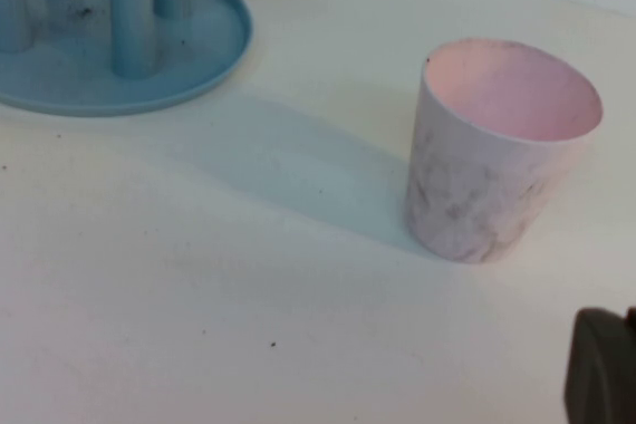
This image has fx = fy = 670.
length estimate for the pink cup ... 108 mm.
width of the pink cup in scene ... 69 mm.
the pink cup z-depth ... 352 mm.
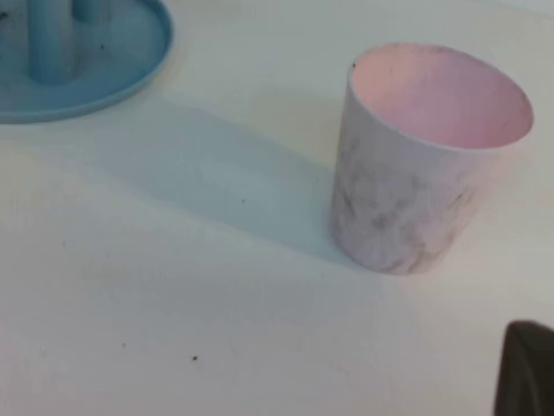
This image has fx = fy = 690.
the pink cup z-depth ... 351 mm.
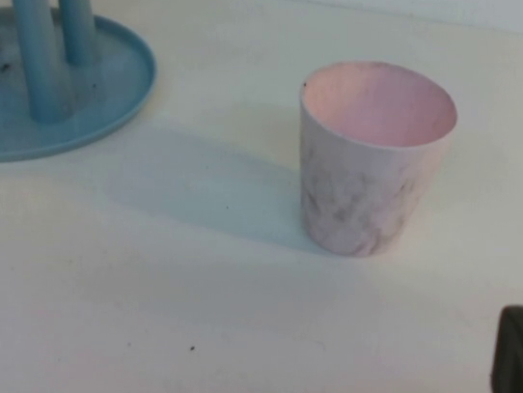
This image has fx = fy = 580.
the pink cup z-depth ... 351 mm.
